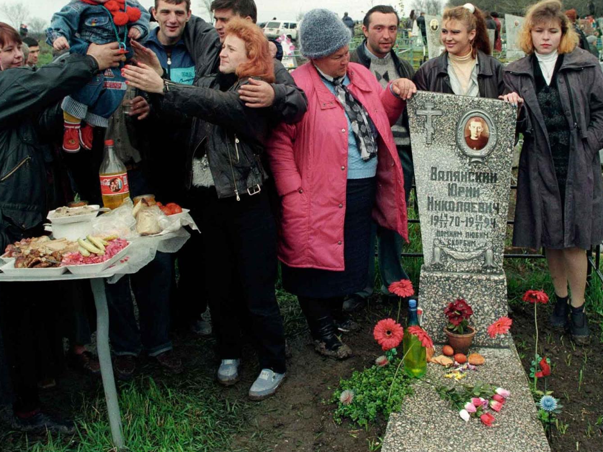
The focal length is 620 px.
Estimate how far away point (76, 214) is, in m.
2.842
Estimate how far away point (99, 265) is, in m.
2.533
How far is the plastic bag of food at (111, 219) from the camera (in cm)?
294.1
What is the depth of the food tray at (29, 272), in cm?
252.3
